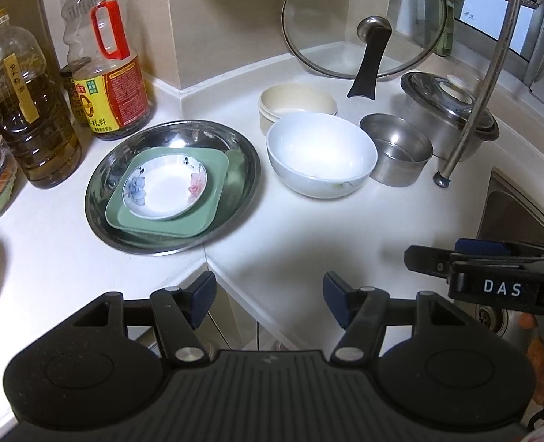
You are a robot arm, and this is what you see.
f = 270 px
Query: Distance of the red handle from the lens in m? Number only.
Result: 0.266
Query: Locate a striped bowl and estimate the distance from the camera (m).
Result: Striped bowl not visible
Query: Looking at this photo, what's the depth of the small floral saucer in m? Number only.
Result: 0.314
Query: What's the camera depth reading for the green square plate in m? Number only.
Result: 0.320
